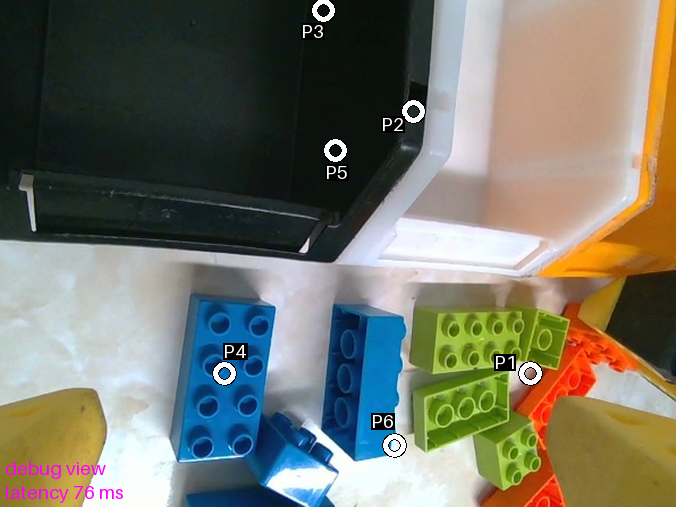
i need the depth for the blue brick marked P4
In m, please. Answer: 0.175m.
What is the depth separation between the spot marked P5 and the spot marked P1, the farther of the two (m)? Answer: 0.127m.
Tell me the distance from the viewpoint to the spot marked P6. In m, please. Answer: 0.243m.
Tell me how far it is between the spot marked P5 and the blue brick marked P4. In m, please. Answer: 0.097m.
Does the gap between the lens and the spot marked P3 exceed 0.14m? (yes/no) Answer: Yes.
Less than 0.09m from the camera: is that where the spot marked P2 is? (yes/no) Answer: No.
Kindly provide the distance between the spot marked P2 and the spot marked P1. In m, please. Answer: 0.225m.
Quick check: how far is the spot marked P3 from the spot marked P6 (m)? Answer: 0.217m.
